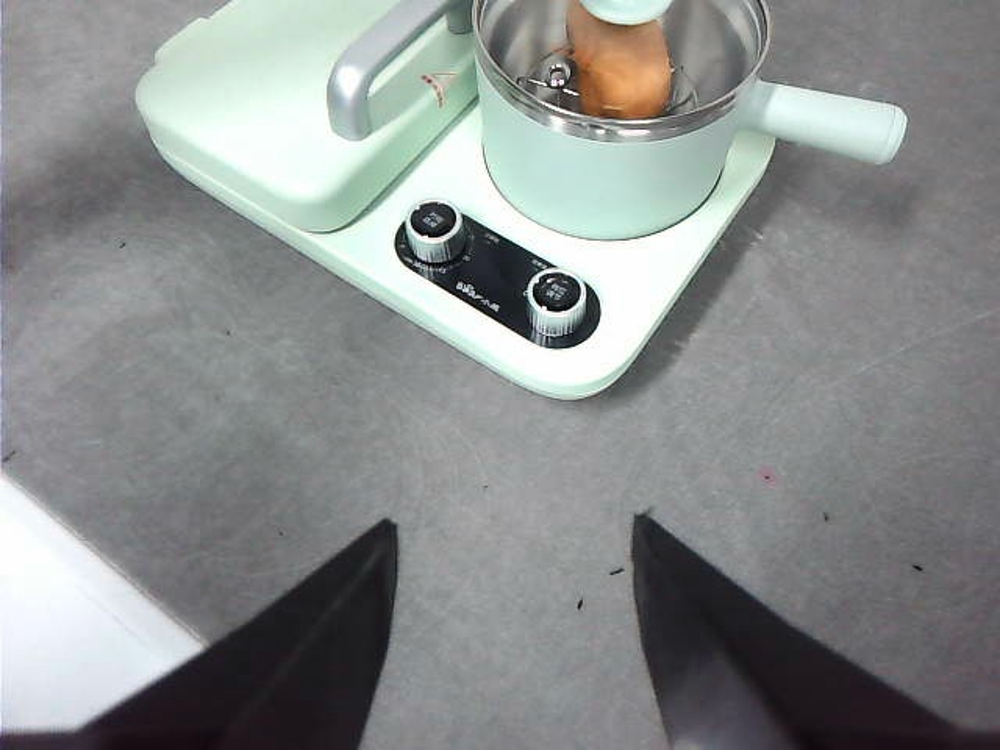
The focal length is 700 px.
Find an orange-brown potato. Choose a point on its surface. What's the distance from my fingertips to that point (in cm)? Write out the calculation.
Where the fingertips would meet: pixel (518, 541), depth ≈ 12.3 cm
Orange-brown potato: pixel (625, 71), depth ≈ 37.3 cm
Forward = object depth - fingertip depth = 37.3 - 12.3 = 25.0 cm
Right of the fingertips ≈ 5.9 cm
Down from the fingertips ≈ -18.9 cm
Total distance = √(forward² + right² + down²) = √(25.0² + 5.9² + (-18.9)²) = 31.9 cm
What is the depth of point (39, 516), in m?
0.41
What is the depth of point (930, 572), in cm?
38.7
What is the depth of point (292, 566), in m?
0.39
